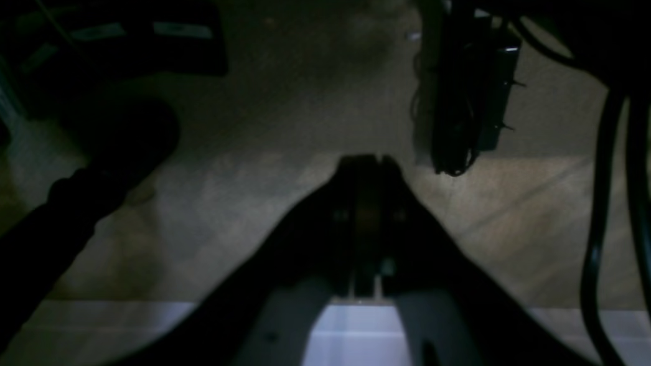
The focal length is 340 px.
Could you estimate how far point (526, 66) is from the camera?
0.571m

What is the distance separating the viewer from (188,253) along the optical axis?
100.1 cm

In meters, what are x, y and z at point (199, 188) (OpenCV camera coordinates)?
(-0.299, 0.014, 0.846)

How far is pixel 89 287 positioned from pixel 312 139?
0.976 metres

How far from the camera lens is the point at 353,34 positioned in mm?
582

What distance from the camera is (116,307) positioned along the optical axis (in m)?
1.149

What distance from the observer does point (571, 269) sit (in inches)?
34.23

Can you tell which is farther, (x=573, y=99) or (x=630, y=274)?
(x=630, y=274)

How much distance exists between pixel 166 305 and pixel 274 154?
716 mm

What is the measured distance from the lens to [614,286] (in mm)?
918

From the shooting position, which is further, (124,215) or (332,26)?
(124,215)

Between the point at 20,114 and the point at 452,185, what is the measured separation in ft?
2.840

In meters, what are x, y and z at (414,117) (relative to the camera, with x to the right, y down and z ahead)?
(0.175, -0.129, 0.656)

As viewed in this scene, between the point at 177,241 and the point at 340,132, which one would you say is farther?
the point at 177,241

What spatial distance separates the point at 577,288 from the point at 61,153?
1.395 metres

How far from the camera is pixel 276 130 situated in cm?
71.8

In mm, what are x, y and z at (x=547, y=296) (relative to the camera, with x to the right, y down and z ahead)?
(673, 345, 946)

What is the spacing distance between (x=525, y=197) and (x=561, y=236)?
18.3cm

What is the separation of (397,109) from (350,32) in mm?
165

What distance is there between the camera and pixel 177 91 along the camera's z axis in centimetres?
69.4

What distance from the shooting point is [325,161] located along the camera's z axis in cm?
75.1
